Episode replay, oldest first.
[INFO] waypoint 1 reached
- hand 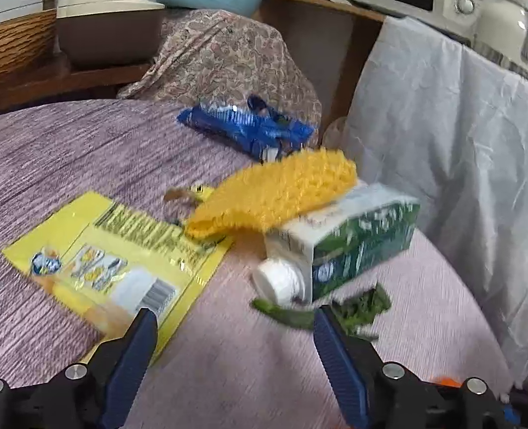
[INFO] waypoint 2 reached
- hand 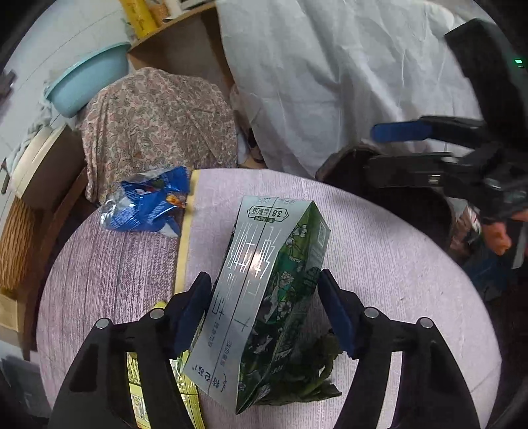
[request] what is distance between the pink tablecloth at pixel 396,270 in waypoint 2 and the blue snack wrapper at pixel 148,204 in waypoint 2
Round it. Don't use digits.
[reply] nine inches
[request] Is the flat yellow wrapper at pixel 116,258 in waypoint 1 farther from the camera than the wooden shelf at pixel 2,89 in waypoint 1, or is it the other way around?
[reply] the wooden shelf
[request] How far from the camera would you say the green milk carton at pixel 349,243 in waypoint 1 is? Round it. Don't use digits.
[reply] seven inches
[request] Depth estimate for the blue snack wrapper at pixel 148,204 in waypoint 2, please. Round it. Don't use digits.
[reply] six inches
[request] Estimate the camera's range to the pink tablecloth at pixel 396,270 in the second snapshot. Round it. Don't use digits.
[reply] five inches
